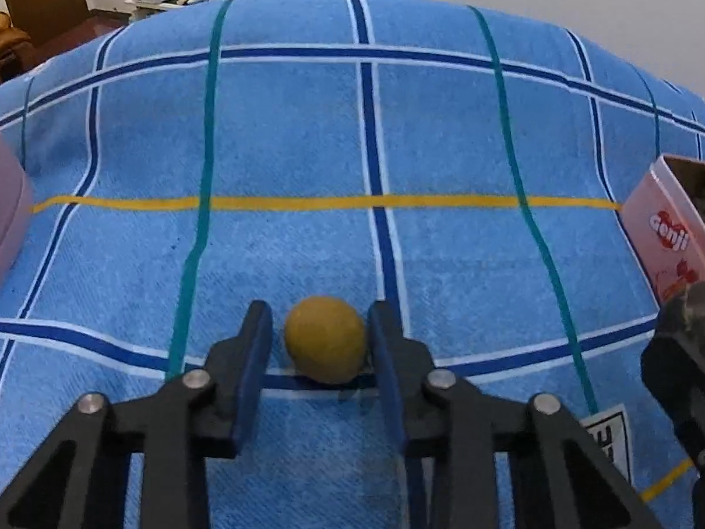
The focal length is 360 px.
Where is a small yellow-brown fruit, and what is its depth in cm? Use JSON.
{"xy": [323, 332], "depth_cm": 10.0}
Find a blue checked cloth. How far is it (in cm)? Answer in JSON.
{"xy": [339, 96], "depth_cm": 16.7}
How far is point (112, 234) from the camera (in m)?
0.141
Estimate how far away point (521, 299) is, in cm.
12.8
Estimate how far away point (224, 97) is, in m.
0.163
